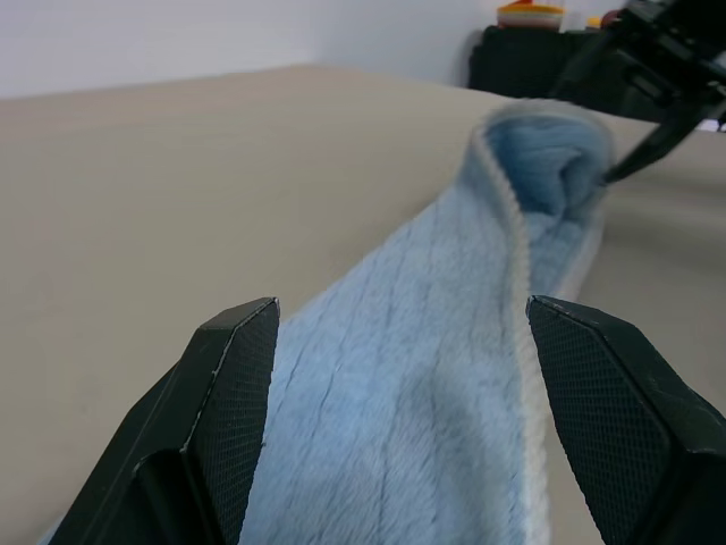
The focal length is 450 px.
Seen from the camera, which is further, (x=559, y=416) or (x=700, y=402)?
(x=559, y=416)

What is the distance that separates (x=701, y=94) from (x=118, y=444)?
30.6 centimetres

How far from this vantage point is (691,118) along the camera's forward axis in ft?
0.79

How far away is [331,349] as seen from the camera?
0.504 ft

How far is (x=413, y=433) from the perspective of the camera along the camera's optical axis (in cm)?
12.7

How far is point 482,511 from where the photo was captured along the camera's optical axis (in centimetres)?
10.8

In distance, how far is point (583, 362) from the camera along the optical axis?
3.12 inches

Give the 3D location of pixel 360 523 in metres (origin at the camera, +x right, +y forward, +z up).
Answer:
(-0.001, 0.107, -0.060)

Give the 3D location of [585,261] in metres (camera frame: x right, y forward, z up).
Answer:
(0.121, 0.242, 0.007)

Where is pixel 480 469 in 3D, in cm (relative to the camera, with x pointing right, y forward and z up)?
(3.1, 11.7, -5.1)

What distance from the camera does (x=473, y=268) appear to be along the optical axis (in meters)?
0.20

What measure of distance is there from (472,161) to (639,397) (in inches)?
7.86

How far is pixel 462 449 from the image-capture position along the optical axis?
122mm

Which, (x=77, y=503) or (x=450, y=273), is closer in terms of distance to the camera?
(x=77, y=503)

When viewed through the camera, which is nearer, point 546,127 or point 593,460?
point 593,460

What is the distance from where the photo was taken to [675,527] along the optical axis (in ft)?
0.20

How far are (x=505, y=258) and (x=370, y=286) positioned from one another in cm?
6.5

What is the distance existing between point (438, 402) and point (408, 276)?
0.230 feet

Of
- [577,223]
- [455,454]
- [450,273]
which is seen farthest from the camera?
[577,223]

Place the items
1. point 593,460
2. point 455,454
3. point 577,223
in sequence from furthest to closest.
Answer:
1. point 577,223
2. point 455,454
3. point 593,460

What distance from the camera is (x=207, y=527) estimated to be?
0.06 metres

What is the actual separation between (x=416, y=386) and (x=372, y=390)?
0.01 meters

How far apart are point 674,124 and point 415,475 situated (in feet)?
0.81
